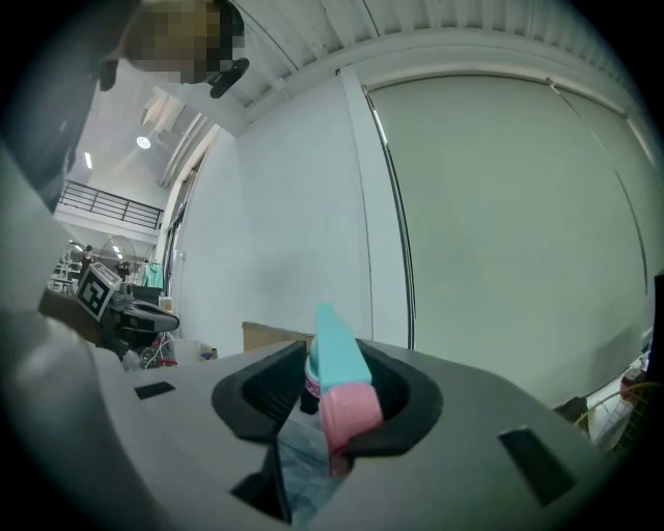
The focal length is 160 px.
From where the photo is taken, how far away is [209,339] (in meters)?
0.87

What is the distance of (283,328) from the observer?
575 millimetres

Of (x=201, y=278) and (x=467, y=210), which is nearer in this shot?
(x=467, y=210)

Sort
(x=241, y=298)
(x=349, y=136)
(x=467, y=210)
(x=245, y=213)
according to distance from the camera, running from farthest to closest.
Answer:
(x=245, y=213), (x=241, y=298), (x=349, y=136), (x=467, y=210)

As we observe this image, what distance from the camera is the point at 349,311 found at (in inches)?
18.77

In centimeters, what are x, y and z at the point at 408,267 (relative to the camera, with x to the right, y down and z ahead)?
(23.1, 1.2, 44.3)

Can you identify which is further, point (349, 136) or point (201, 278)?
point (201, 278)

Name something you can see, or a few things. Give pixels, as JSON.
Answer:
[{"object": "pink trigger", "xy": [348, 410]}]

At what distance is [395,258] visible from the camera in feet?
1.36

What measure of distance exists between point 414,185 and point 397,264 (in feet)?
1.33

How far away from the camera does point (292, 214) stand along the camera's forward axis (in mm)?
649

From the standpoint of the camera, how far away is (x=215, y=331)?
830 millimetres

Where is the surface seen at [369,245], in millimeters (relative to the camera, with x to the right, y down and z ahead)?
(114, -53, 455)

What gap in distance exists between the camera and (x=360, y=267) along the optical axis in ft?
1.58

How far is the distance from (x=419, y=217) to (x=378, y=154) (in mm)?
283

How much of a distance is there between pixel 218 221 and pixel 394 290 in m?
1.22

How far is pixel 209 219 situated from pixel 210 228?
0.12 metres

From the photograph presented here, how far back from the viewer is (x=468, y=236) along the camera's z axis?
461mm
